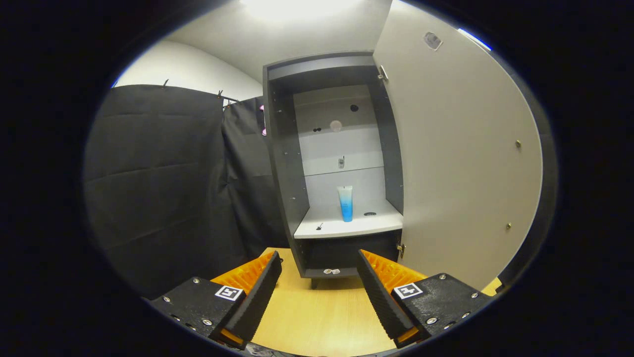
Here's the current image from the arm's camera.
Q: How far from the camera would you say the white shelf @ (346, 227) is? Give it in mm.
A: 474 millimeters
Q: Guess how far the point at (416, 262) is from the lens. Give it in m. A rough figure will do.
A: 0.31 meters
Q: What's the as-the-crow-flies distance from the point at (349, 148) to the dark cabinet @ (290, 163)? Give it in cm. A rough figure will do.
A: 27 centimeters
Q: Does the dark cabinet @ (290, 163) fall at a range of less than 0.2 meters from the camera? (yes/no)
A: No
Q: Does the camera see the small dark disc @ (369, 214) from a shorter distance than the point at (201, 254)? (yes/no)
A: Yes
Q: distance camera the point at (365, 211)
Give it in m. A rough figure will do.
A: 0.58 meters
